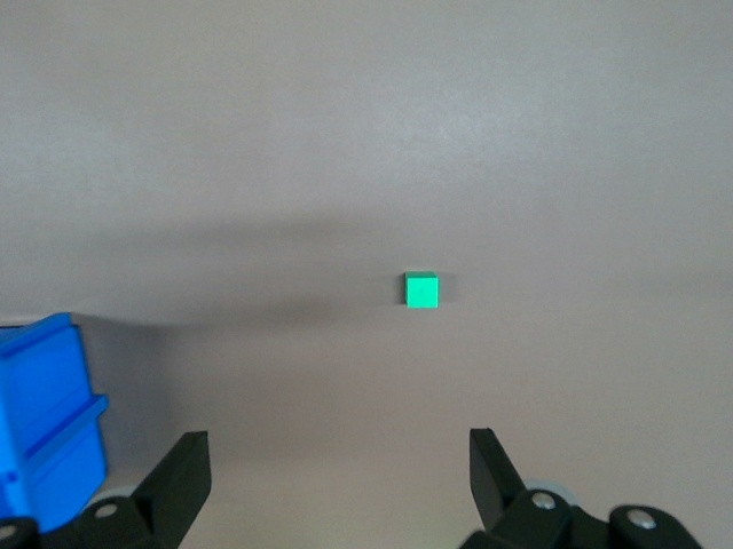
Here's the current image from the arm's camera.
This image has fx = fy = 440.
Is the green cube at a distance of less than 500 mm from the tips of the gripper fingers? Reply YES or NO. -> YES
